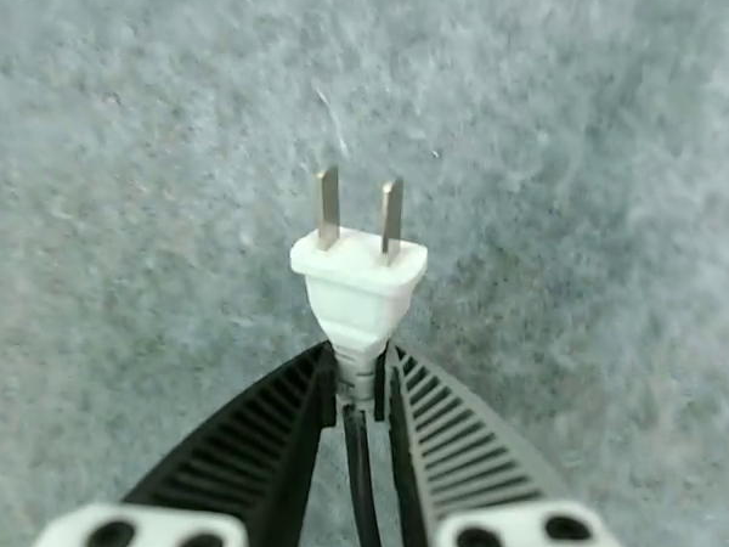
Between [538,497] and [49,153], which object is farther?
[49,153]

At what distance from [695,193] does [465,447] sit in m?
0.081

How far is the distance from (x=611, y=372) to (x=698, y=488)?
1.63 inches

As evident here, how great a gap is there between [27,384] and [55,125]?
7.6cm

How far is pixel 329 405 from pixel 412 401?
22mm

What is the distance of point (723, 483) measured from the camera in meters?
0.144

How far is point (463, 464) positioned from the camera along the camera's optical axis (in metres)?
0.089

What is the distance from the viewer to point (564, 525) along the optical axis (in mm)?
76

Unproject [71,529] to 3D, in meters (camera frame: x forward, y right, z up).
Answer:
(0.072, -0.038, -0.033)

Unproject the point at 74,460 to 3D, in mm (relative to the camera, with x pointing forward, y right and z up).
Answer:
(168, -88, -57)

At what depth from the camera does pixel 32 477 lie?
0.174 metres

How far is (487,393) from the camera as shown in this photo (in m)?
0.142

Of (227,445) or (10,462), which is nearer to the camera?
(227,445)

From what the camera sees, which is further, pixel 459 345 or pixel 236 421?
pixel 459 345

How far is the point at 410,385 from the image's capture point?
0.358ft

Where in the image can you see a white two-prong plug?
(357,277)

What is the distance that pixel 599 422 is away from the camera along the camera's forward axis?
14.2 centimetres

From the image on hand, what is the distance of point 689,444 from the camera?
142mm
